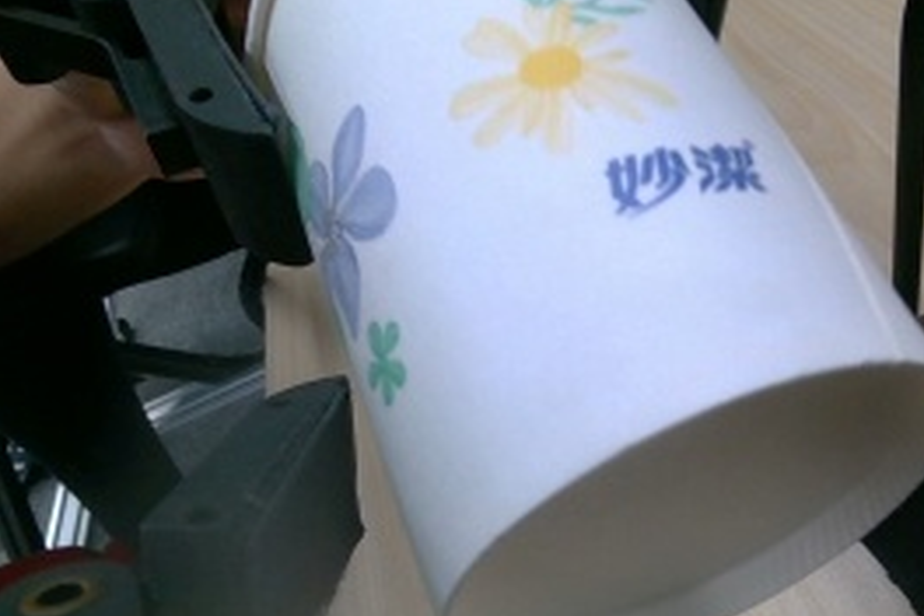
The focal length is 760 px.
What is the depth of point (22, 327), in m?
0.382
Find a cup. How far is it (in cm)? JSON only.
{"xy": [589, 309], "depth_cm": 4.9}
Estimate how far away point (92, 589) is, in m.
0.073
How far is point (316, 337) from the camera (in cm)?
32.8
